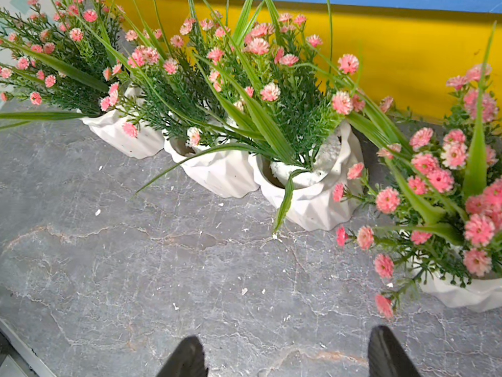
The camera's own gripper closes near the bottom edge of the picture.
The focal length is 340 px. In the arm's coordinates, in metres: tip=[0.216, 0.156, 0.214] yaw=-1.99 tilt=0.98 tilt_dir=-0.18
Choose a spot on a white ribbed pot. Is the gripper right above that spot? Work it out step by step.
White ribbed pot: pixel (315, 210)
Going straight down, the gripper lands at: (367, 362)
Gap right in the image ~ -0.023 m
Gap up in the image ~ 0.100 m
Image right, in the arm's axes = (cos(yaw), sin(yaw)) = (cos(-1.99), sin(-1.99)) = (-0.407, -0.913)
Image up, in the arm's axes = (-sin(yaw), cos(yaw)) = (0.913, -0.407)
Move = gap right * image right + gap up * image up = -0.023 * (-0.407, -0.913) + 0.100 * (0.913, -0.407) = (0.101, -0.020) m
Target = tip + move = (0.216, 0.156) + (0.101, -0.020) = (0.317, 0.136) m
Distance to move = sqrt(0.101**2 + (-0.020)**2) = 0.103 m
Lined up (within 0.02 m)? 0.103 >= 0.02, so no
